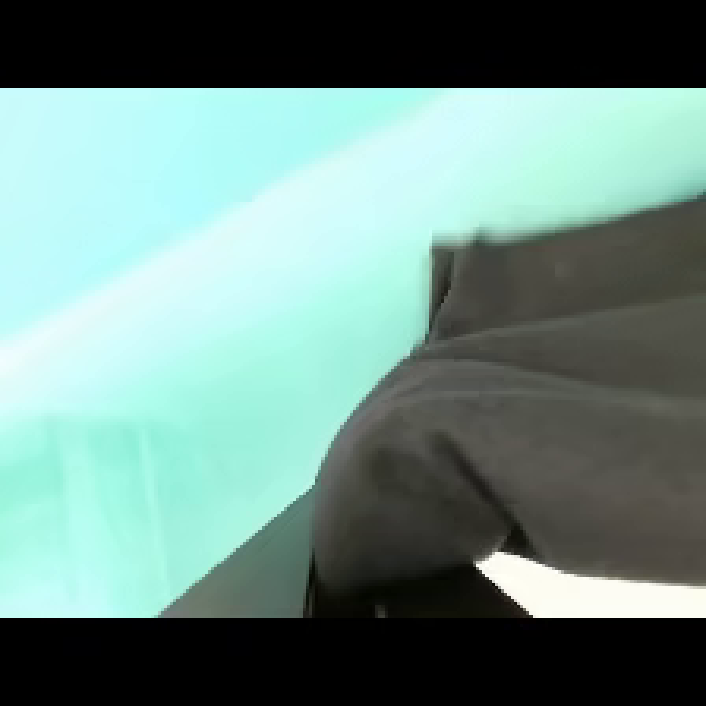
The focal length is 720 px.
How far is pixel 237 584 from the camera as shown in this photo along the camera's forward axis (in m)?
0.117

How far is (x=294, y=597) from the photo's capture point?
0.377ft

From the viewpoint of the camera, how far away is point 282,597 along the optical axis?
0.112 m
